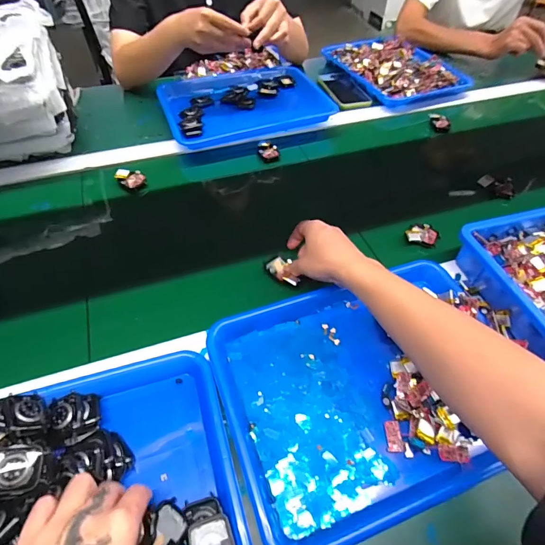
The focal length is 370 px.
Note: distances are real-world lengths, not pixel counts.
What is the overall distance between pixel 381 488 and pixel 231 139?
613mm

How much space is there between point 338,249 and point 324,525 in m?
0.276

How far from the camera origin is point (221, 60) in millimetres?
857

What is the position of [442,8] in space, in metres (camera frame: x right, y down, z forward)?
(0.485, -0.750, 1.057)

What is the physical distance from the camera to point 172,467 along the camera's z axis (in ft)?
1.217

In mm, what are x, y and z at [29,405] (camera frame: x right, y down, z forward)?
(-237, 129, 361)

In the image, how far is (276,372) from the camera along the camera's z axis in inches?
16.90

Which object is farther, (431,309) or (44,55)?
(44,55)

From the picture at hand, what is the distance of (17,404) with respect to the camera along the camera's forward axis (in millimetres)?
355

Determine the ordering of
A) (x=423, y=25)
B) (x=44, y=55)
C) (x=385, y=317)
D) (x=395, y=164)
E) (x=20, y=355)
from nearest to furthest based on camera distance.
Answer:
1. (x=385, y=317)
2. (x=44, y=55)
3. (x=20, y=355)
4. (x=423, y=25)
5. (x=395, y=164)

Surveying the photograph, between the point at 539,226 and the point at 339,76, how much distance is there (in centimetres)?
61.0

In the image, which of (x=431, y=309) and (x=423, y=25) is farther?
(x=423, y=25)

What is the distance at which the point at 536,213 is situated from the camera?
0.538m

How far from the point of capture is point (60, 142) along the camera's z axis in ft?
2.173

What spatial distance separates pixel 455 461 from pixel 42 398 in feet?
1.389

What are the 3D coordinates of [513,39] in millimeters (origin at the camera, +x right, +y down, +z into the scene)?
(562, -544, 866)

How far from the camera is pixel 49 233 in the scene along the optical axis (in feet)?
2.438

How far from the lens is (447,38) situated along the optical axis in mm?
975

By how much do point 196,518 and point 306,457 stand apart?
11.6 centimetres

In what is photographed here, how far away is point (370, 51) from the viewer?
898 mm

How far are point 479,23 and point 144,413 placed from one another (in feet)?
4.335

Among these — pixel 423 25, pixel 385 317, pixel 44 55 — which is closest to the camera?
pixel 385 317

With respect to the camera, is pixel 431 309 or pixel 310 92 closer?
pixel 431 309
